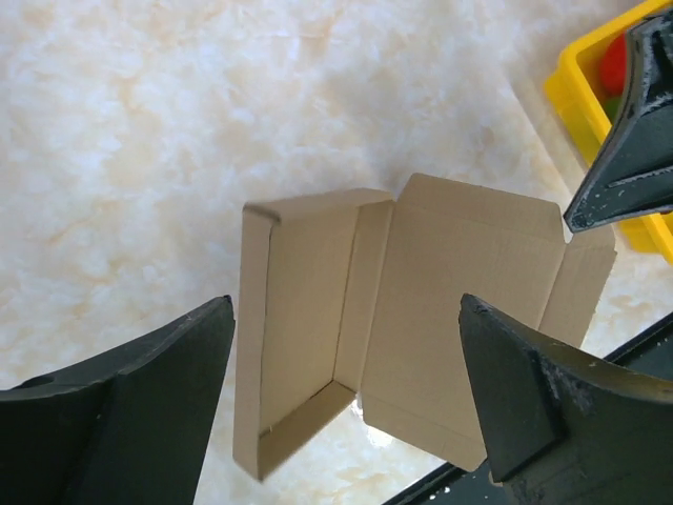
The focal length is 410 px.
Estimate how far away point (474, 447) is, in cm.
33.1
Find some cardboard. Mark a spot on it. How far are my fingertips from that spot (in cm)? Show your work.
Where the fingertips would meet: pixel (344, 306), depth: about 14.9 cm
Cardboard: pixel (355, 276), depth: about 36.2 cm
Ahead = object depth - fingertip depth = 36.2 - 14.9 = 21.3 cm
Right of the fingertips: about 1.1 cm
Down from the fingertips: about 0.1 cm
Straight-line distance = sqrt(ahead^2 + right^2 + down^2) = sqrt(21.3^2 + 1.1^2 + 0.1^2) = 21.3 cm
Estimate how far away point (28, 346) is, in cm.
38.2
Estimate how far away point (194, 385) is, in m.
0.109
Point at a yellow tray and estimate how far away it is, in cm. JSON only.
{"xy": [573, 89], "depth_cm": 39.5}
